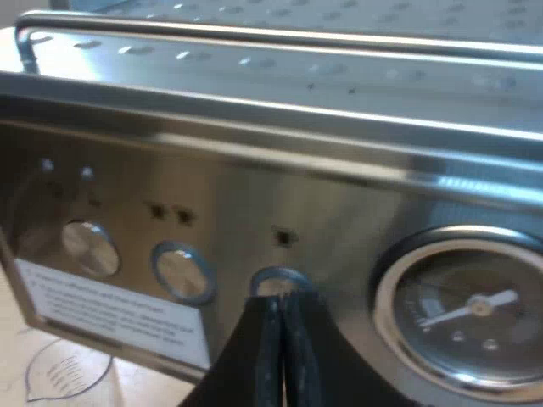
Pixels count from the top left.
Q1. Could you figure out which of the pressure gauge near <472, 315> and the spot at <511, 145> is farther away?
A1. the pressure gauge near <472, 315>

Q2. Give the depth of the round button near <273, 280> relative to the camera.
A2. 0.127 metres

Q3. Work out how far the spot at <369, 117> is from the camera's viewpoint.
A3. 0.099 metres

